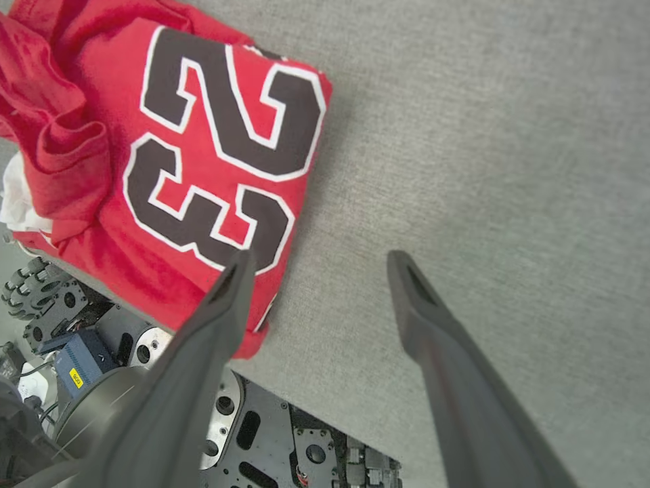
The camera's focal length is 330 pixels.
Point (470, 110) lies at roughly 13.7 cm from the camera.
Point (470, 110) lies at a distance from point (247, 398) of about 44.9 cm.
The distance separating point (174, 402) and point (350, 343) is roughly 12.3 cm.
The z-distance from the camera to point (497, 184) is 13.8 cm.
Point (247, 398) lies at roughly 45.6 cm from the camera.
Checking point (53, 349) against point (225, 142), the farther from the camera turns out to be point (53, 349).
The distance from the camera to point (174, 402) comes out to 6.1 cm.
